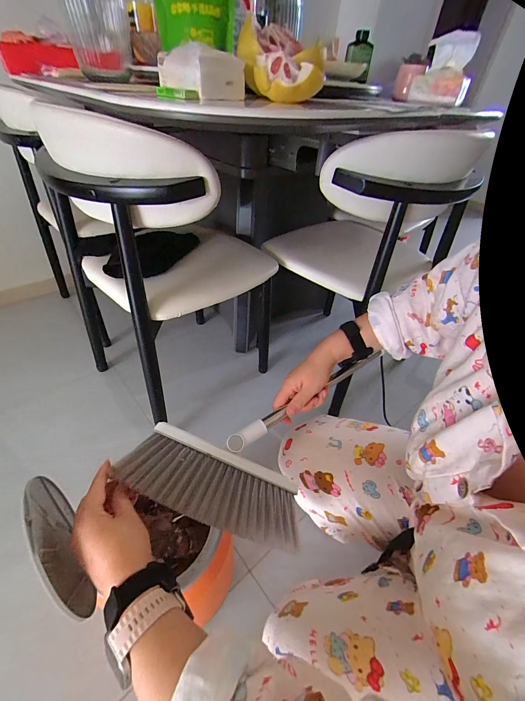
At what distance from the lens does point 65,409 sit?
3.103 feet

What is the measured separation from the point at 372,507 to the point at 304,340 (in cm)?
85.8

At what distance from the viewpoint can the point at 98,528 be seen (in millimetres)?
312

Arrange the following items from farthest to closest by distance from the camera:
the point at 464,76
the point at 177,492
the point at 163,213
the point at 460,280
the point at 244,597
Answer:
the point at 464,76
the point at 244,597
the point at 163,213
the point at 177,492
the point at 460,280

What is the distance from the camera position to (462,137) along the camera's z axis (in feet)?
1.827

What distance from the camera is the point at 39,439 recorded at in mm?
869

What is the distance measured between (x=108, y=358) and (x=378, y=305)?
1012 mm

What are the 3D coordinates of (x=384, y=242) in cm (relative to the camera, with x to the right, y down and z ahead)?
(27.2, -24.1, 66.2)

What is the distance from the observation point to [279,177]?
840mm

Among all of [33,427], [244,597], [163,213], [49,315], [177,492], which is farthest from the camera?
[49,315]

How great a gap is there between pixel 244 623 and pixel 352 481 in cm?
42.6

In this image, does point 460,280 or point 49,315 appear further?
point 49,315

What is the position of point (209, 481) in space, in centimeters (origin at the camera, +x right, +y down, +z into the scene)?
(-7.3, 18.0, 40.9)

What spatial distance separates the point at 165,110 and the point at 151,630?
0.581m

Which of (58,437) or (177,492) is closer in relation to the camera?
(177,492)

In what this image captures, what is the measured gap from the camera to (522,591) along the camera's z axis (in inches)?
7.41

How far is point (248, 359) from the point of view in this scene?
119.2 cm

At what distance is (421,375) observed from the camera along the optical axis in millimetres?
1053

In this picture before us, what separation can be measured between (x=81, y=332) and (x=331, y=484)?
1.160 m

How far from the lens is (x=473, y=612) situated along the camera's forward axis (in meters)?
0.206

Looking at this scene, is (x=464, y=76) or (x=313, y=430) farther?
(x=464, y=76)

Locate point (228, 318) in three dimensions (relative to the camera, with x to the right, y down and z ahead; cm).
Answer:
(-15.3, -14.3, 132.3)

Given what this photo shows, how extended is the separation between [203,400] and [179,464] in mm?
614
